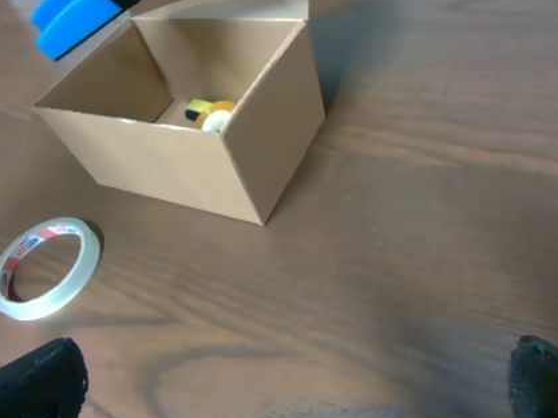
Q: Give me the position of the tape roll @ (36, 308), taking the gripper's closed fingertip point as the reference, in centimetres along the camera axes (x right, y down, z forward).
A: (-20.4, 4.1, 24.8)
